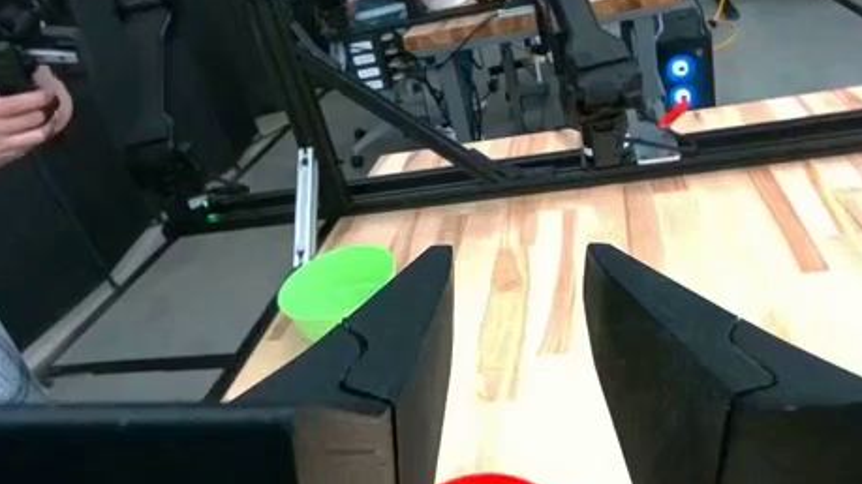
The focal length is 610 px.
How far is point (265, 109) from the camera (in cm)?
403.0
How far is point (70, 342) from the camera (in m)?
2.485
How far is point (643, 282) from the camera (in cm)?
8.8
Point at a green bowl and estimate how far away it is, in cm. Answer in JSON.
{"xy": [327, 289], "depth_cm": 63.0}
